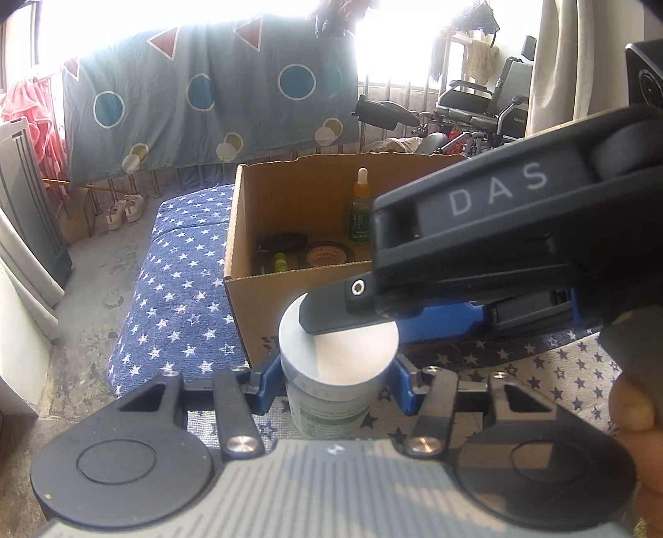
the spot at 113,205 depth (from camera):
1.49 m
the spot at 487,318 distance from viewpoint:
0.15 m
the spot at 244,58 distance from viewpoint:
1.35 m
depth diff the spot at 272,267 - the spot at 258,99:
-1.14 m
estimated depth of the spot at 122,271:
1.16 m
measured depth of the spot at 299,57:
1.44 m
